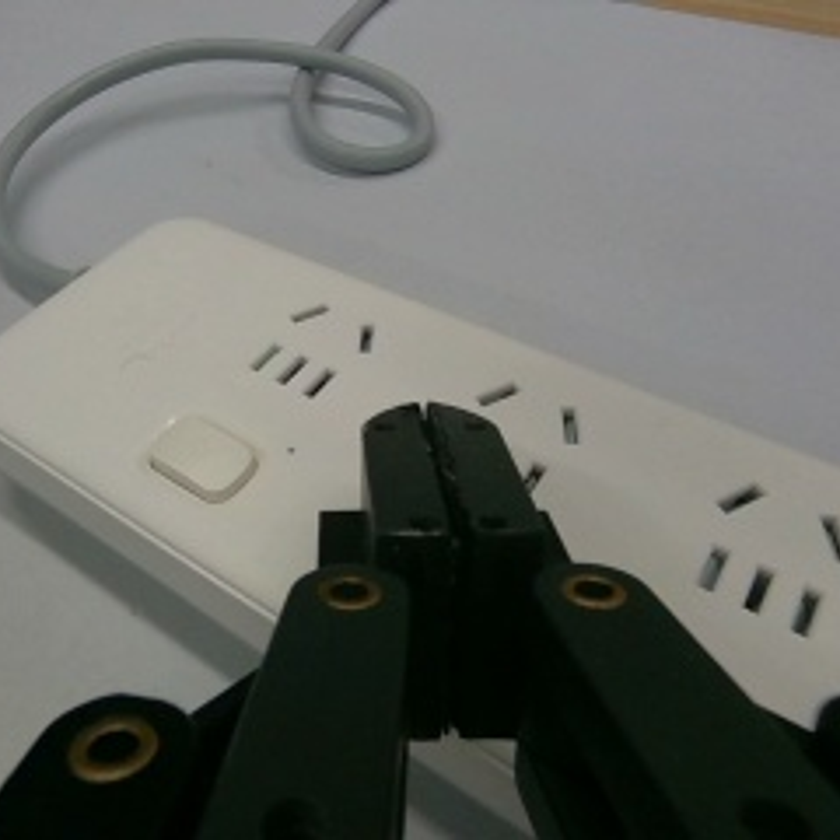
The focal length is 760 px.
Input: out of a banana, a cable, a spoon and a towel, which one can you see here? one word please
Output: cable
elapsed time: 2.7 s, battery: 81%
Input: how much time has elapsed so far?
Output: 2.7 seconds
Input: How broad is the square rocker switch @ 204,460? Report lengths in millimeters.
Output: 12
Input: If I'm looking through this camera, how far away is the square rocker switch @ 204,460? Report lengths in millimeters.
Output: 126
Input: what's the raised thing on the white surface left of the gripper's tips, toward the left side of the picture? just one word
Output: switch
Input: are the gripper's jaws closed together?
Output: yes, the jaws are closed together.
